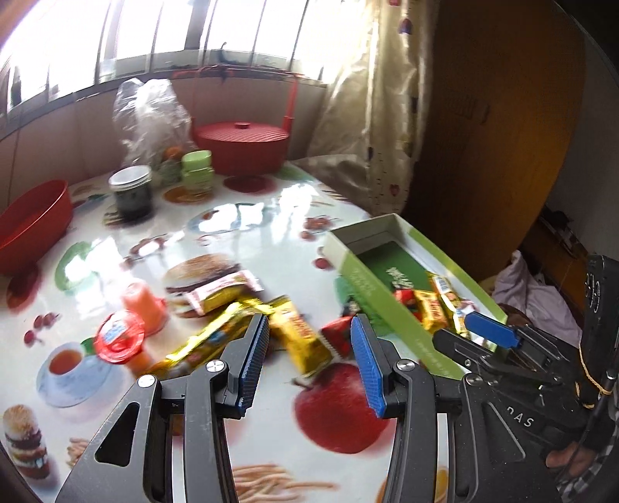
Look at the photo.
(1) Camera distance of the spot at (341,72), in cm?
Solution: 62.6cm
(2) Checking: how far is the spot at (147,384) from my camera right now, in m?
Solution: 0.061m
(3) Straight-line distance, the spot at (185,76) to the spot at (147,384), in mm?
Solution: 637mm
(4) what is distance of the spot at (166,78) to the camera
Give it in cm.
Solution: 36.6cm
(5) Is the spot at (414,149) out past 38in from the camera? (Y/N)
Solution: N
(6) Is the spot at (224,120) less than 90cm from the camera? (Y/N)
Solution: Y
